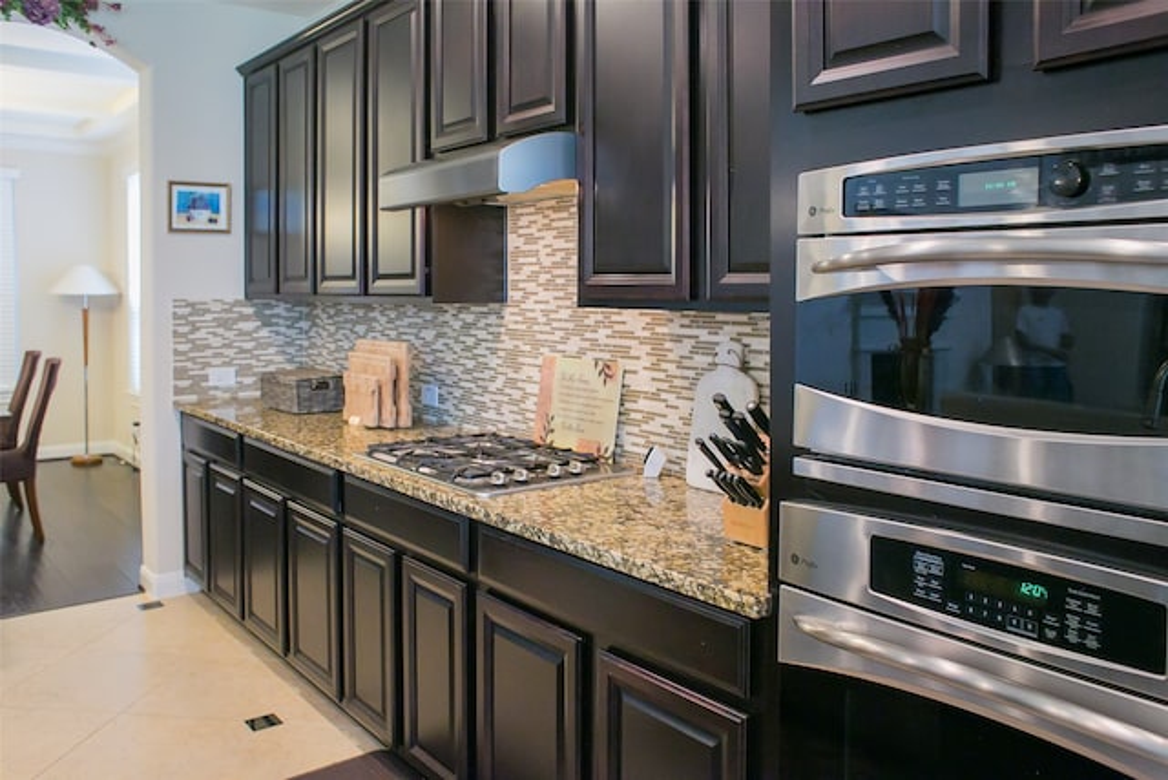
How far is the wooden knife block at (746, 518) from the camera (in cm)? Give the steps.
Endpoints: (766, 463), (764, 549)
True size ≈ 17.1 cm
Size in the image = sqrt((766 - 764)^2 + (549 - 463)^2) = 86 px
Focal length ≈ 910 px
Depth = focal length * true size / size in the image = 910 * 17.1 / 86 = 180.9 cm
